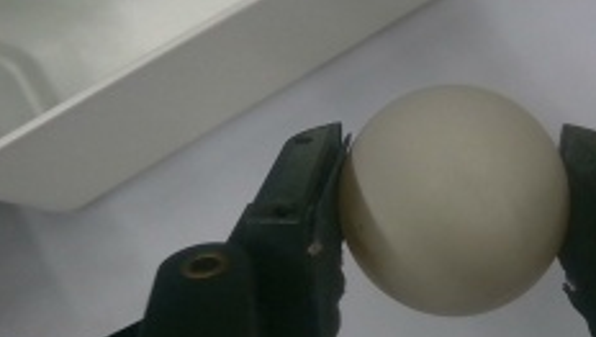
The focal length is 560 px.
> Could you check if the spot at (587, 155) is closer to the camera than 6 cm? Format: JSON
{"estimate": false}
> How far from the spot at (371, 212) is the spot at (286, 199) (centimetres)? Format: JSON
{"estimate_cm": 1.5}
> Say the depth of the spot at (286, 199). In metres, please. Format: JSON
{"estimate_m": 0.083}
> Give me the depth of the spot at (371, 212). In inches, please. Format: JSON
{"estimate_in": 3.5}
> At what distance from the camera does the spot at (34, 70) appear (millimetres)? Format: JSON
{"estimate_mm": 301}
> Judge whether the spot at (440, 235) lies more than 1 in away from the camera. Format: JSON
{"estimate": true}
